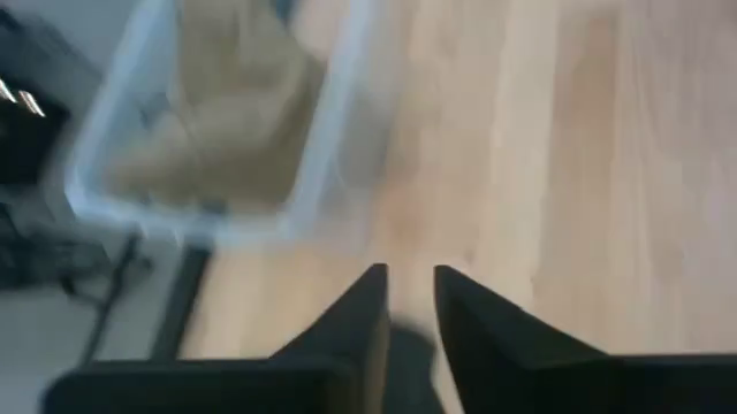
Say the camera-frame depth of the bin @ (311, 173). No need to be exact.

20 cm

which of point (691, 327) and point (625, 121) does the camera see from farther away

point (625, 121)

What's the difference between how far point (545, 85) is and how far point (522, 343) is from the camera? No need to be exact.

27 cm

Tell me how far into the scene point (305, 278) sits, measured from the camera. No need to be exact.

34 cm

